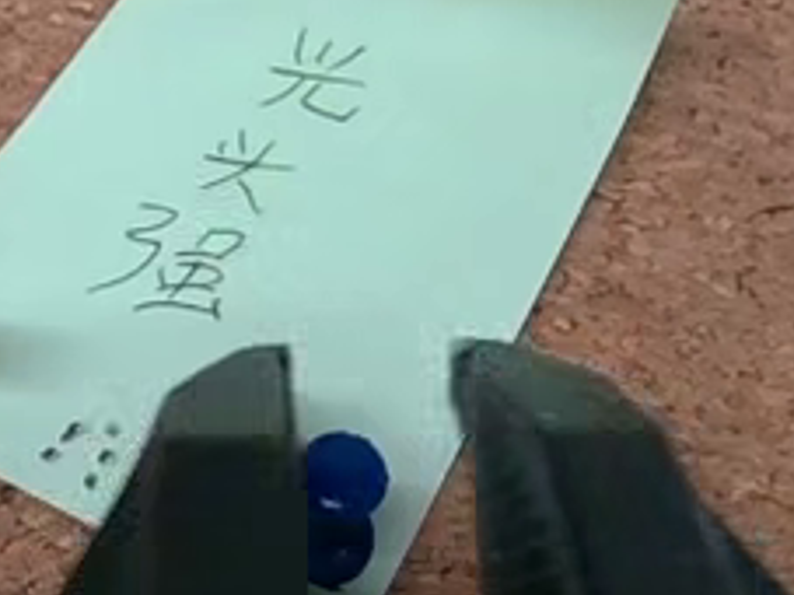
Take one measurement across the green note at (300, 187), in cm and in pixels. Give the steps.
True span ≈ 5.1 cm
Endpoints: (67, 67), (534, 307)
Apparent span = √((534 - 67)² + (307 - 67)²) = 525 px
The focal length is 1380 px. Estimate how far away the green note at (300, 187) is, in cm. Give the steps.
Distance = focal length · true span / apparent span = 1380 · 5.1 / 525 = 13.4 cm
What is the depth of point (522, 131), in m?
0.129
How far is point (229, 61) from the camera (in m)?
0.135
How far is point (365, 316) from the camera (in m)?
0.117
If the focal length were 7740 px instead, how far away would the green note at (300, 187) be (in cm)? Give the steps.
Distance = focal length · true span / apparent span = 7740 · 5.1 / 525 = 75.2 cm
